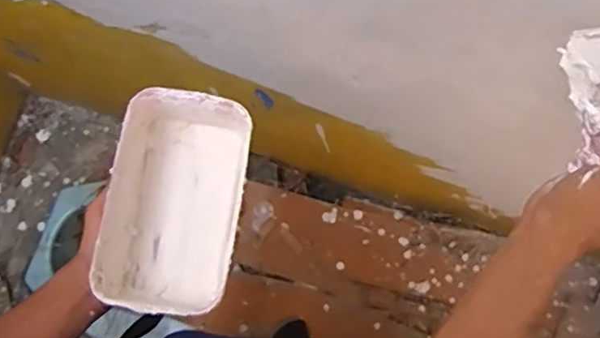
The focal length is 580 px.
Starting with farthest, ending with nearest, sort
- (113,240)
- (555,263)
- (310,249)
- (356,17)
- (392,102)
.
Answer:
(310,249), (392,102), (356,17), (113,240), (555,263)

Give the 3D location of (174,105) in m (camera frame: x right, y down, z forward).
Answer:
(-0.115, -0.059, 0.540)

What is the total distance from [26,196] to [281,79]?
3.228 feet

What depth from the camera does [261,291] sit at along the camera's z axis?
1414mm

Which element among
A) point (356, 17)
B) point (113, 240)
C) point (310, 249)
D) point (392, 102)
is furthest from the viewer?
point (310, 249)

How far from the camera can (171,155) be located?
577 mm

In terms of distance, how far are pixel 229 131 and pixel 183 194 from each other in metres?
0.077

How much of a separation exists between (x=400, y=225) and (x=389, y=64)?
86.1cm

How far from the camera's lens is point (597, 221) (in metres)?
0.355

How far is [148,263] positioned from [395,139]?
0.486 meters

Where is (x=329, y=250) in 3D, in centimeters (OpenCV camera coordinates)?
(7.4, 19.8, 143.4)

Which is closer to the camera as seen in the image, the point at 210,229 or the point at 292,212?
the point at 210,229

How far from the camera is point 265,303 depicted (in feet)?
4.680

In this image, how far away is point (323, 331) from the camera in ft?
4.793

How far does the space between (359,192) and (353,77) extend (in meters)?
0.843

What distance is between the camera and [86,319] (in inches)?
21.36

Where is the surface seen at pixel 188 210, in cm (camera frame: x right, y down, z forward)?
(-10.8, 4.0, 57.8)

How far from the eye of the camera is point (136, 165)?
1.802 feet

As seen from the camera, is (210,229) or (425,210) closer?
(210,229)

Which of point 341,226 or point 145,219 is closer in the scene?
point 145,219

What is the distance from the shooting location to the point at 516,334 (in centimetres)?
37.9

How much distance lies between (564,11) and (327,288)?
110.4 cm

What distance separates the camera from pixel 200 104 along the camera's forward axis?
1.746ft
